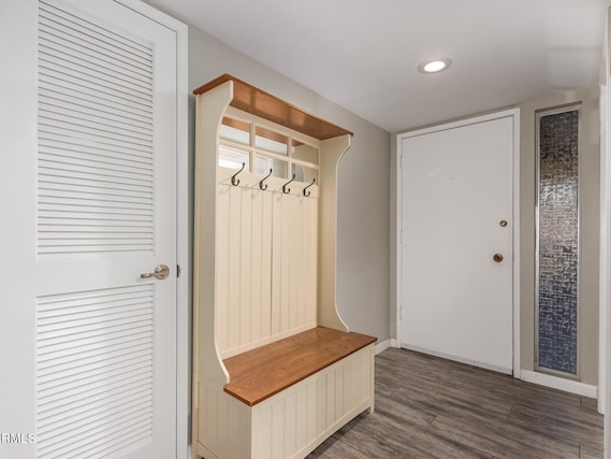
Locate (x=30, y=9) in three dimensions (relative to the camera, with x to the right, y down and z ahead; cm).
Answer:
(-101, -81, 112)

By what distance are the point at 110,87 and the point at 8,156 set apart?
48 cm

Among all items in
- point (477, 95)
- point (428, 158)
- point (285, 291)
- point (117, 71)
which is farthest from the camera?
point (428, 158)

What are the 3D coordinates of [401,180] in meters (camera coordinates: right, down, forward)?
(1.01, -0.52, 3.25)

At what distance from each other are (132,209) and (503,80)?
2.52 metres

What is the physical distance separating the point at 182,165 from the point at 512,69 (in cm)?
218

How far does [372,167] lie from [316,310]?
5.07 feet

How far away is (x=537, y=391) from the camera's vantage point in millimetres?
2354

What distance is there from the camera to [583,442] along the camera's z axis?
1.79 meters

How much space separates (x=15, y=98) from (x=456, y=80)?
2.44m

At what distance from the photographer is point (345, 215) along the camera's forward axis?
265 centimetres

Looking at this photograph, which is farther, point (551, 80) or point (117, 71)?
point (551, 80)

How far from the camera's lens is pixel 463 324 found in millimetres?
2855

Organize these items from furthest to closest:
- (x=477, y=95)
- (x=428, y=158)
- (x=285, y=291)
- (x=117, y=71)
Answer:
(x=428, y=158)
(x=477, y=95)
(x=285, y=291)
(x=117, y=71)

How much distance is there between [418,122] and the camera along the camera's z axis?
3012 millimetres

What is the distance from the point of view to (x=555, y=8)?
1.47 m

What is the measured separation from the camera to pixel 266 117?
187 cm

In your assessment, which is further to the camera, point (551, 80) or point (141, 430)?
point (551, 80)

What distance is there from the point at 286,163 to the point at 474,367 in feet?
8.13

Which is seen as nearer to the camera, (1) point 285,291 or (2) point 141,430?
(2) point 141,430

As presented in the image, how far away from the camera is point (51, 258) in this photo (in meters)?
1.17

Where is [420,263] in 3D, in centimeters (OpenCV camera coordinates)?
(117, 35, 312)

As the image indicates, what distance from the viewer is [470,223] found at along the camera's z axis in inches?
111
